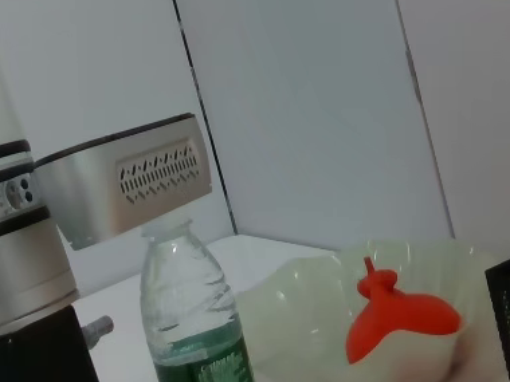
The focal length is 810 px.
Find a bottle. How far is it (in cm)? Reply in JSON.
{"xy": [193, 330], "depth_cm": 50.0}
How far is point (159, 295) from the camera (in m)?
0.51
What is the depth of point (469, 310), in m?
0.61
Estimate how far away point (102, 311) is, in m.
0.91
